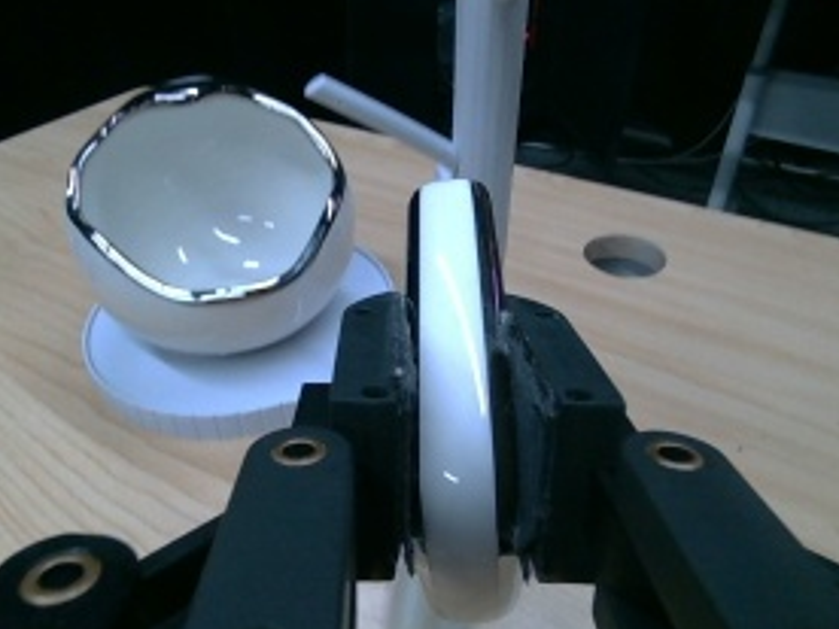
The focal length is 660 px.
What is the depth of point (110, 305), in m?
0.293
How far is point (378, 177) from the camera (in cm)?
51.2
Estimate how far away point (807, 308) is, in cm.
36.4
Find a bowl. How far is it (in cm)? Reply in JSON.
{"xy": [208, 211], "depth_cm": 36.0}
